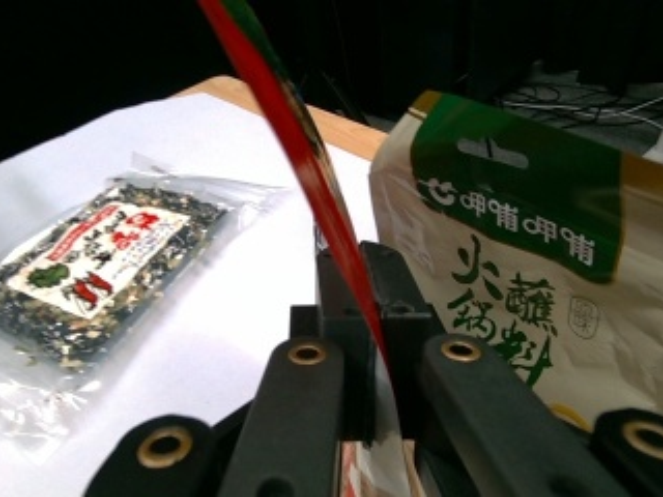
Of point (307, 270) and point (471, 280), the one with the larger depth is point (307, 270).
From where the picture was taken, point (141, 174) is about 18.5 inches away.
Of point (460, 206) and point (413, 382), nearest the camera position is point (413, 382).
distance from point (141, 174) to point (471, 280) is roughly 15.8 inches
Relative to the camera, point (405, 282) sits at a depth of 3.6 inches.
